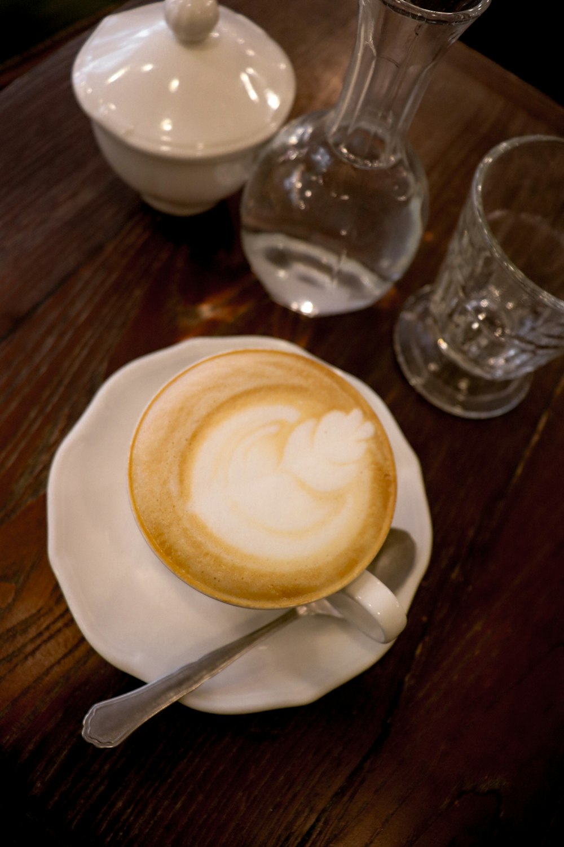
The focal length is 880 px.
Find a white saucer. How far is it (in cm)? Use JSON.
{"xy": [162, 601], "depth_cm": 32.5}
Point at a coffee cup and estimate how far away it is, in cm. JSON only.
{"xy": [267, 486], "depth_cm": 31.6}
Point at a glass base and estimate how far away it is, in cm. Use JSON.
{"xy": [445, 370], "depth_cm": 41.3}
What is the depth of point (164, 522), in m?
0.31
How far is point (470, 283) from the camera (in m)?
0.38
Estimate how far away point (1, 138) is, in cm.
42.4
